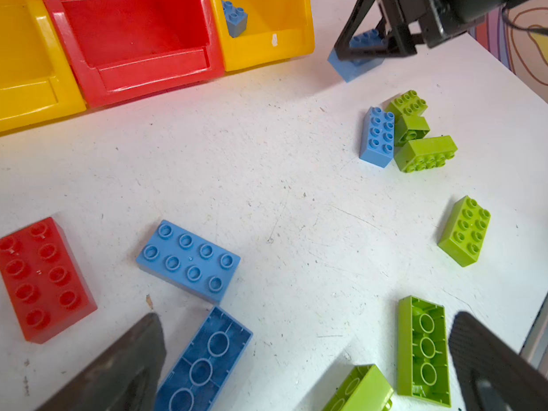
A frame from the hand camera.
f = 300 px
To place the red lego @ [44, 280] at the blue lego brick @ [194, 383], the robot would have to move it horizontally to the right in the image.
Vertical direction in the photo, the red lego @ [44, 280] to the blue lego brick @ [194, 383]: down.
